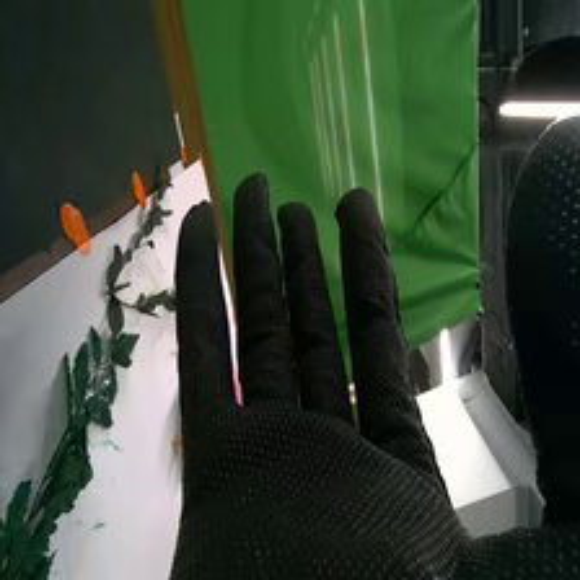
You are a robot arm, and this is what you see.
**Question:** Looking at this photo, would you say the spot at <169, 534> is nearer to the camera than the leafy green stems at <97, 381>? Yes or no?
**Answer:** No.

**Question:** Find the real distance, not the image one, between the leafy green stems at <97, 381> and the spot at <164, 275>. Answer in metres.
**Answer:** 0.110

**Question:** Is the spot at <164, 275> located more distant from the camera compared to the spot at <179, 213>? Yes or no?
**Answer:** No.

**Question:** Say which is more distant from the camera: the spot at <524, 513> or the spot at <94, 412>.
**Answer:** spot at <524, 513>

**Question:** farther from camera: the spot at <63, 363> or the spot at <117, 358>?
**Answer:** spot at <117, 358>

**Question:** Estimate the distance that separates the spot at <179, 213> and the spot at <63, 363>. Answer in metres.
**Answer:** 0.198

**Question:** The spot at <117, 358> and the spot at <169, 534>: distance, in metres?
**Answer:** 0.091

